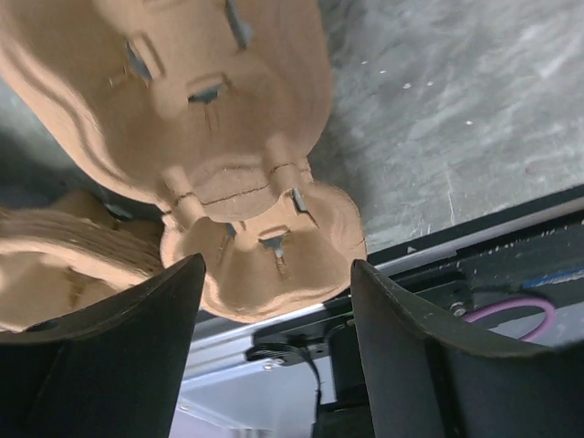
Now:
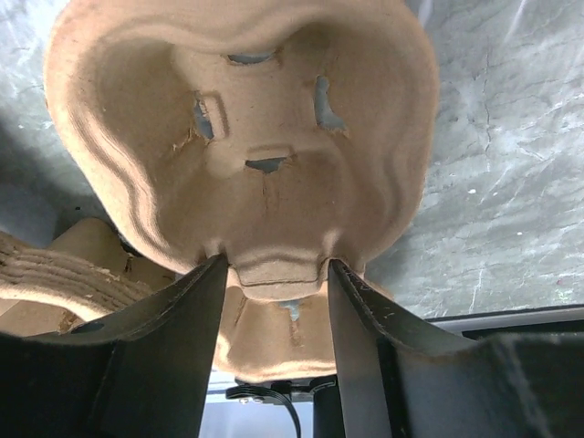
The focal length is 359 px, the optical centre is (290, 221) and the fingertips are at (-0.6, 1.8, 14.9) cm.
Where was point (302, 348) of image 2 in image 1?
[290, 280]
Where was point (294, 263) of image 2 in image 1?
[241, 170]
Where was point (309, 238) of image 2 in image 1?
[251, 146]
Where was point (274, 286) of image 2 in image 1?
[231, 200]
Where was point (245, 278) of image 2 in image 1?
[203, 195]
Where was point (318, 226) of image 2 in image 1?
[259, 135]
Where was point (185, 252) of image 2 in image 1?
[144, 181]
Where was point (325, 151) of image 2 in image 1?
[255, 72]
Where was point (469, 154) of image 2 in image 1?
[390, 46]
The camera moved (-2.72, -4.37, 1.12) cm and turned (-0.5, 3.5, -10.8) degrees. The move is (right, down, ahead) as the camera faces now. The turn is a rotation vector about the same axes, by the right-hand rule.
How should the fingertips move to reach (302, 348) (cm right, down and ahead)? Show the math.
Same point in image 1: (290, 280)
Lens distortion: small
With the camera's turn undone = (290, 280) rotated by (0.5, -3.5, 10.8) degrees = (257, 274)
Disparity in y = 274 - 348 = -74 px
Pixels from centre = 274 - 221 = 53 px
Depth = (focal length * move down - pixels from centre * move ahead) / disparity = (359 * (-4.37) - 53 * 1.12) / (-74) = (-1568.83 - 59.36) / (-74) = -1628.19 / (-74) = 22.0 cm
Right of the camera = (x - centre x) * depth / focal length = (302 - 290) * 22.0 / 359 = 0.7 cm
Down from the camera = (y - centre y) * depth / focal length = (348 - 221) * 22.0 / 359 = 7.8 cm
From the fingertips = (right, down, depth) - fingertips = (0.7, 7.8, 22.0) - (-0.6, 1.8, 14.9) = (1.3, 6.0, 7.1) cm
Would the fingertips close on that exact spot? no
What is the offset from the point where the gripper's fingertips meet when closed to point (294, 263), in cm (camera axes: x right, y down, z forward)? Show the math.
Same point in image 1: (241, 170)
Lens distortion: small
With the camera's turn undone = (241, 170) rotated by (0.5, -3.5, 10.8) degrees = (229, 156)
Disparity in y = 156 - 263 = -107 px
Pixels from centre = 156 - 221 = -65 px
Depth = (focal length * move down - pixels from centre * move ahead) / disparity = (359 * (-4.37) - (-65) * 1.12) / (-107) = (-1568.83 - (-72.8)) / (-107) = -1496.03 / (-107) = 14.0 cm
Right of the camera = (x - centre x) * depth / focal length = (294 - 290) * 14.0 / 359 = 0.2 cm
Down from the camera = (y - centre y) * depth / focal length = (263 - 221) * 14.0 / 359 = 1.6 cm
From the fingertips = (right, down, depth) - fingertips = (0.2, 1.6, 14.0) - (-0.6, 1.8, 14.9) = (0.8, -0.2, -0.9) cm
Would the fingertips close on that exact spot? yes
